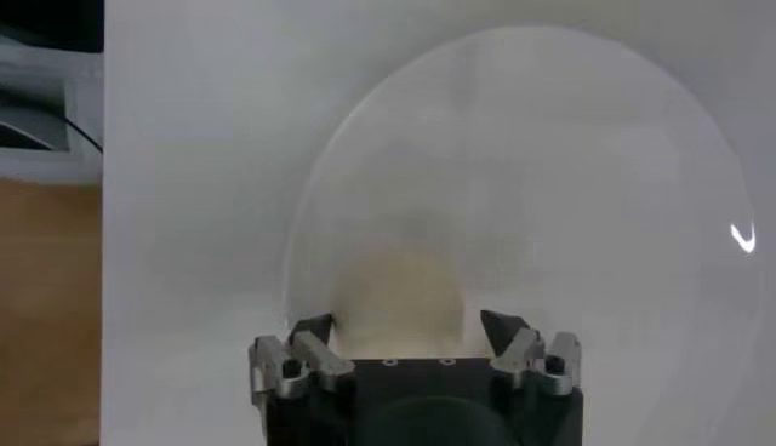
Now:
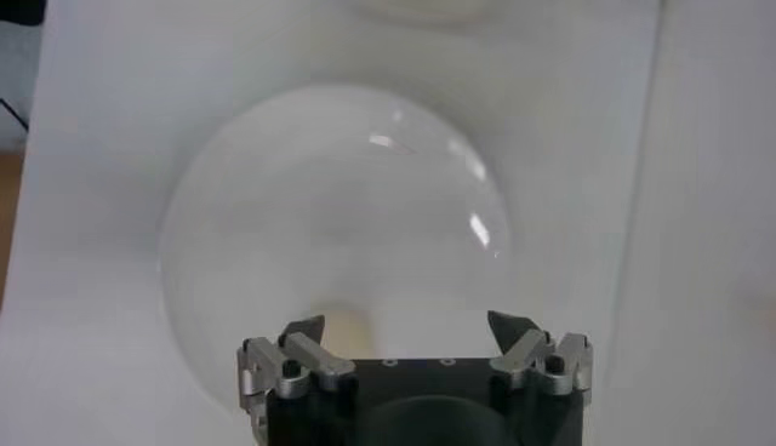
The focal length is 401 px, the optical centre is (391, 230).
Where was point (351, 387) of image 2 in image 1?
on the gripper
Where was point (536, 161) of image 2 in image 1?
out of view
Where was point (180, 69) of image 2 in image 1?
[278, 42]
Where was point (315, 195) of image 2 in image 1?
[477, 193]
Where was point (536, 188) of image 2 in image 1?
out of view
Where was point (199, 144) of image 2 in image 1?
[315, 143]
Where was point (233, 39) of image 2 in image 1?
out of view
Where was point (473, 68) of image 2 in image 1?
out of view
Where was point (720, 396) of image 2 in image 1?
out of view
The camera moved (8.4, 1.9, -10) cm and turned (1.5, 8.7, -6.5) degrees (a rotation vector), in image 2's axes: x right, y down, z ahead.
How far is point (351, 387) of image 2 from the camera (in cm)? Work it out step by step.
Match in image 1: it moves with the camera, so can't triangulate
Depth ≈ 15.1 cm
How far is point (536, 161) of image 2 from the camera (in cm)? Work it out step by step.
Match in image 1: out of view, so can't triangulate
Depth ≈ 42.9 cm
